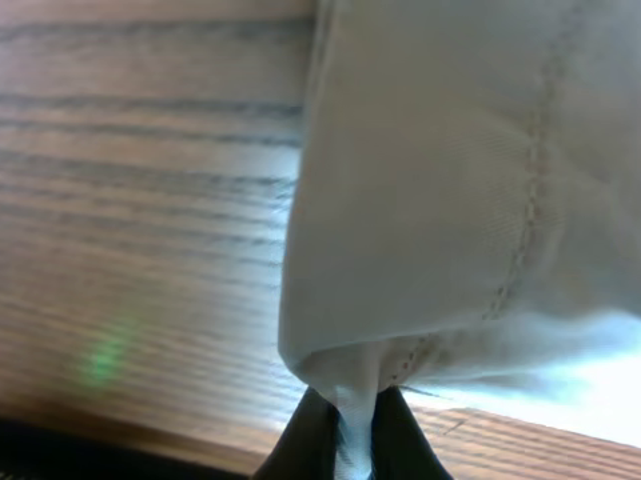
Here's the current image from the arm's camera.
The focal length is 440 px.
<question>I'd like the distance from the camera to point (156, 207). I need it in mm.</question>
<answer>109 mm</answer>
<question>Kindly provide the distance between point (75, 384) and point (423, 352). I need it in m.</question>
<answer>0.137 m</answer>
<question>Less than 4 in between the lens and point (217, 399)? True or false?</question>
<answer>false</answer>
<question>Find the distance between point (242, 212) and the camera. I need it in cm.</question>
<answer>10.5 cm</answer>
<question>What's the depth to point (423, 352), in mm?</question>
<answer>102 mm</answer>
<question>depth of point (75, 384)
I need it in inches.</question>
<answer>6.7 in</answer>
